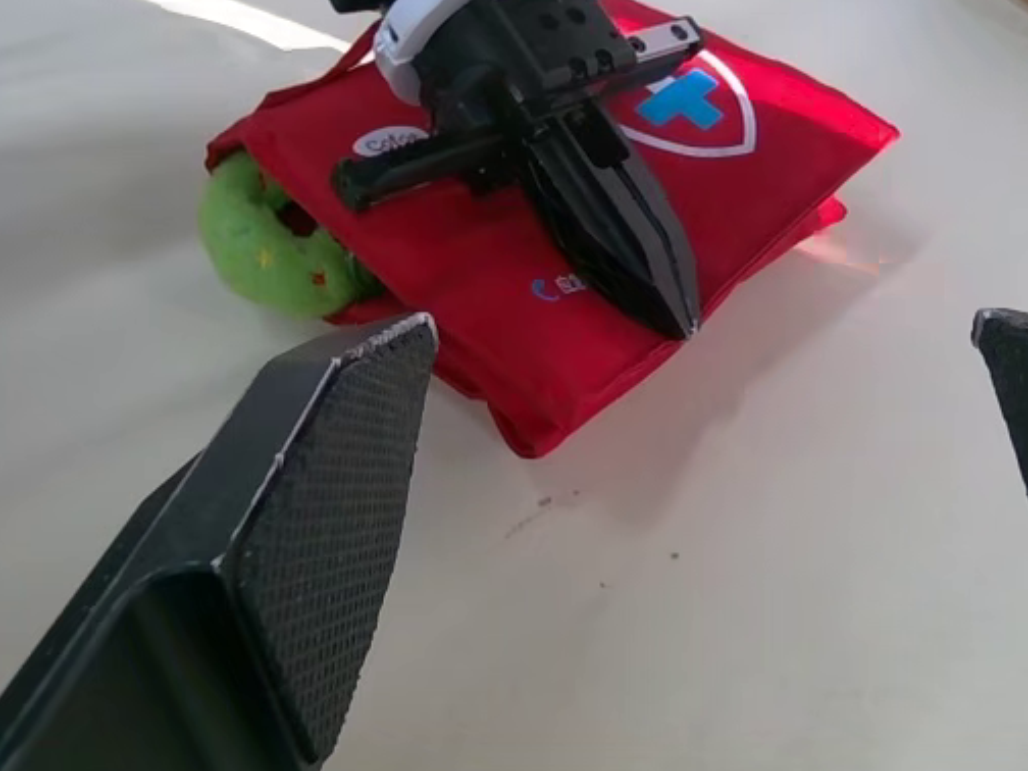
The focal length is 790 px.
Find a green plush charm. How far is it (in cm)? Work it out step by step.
Location: (294, 274)
Edges: (206, 188), (333, 312)
Size in pixels = sqrt((333 - 206)^2 + (312 - 188)^2) = 177 px
Actual size ≈ 5.5 cm
Distance = focal length * actual size / size in pixels = 790 * 5.5 / 177 = 24.5 cm
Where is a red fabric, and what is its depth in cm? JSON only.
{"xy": [539, 347], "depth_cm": 20.7}
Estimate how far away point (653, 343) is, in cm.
21.8
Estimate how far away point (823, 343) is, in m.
0.26
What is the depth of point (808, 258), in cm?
29.0
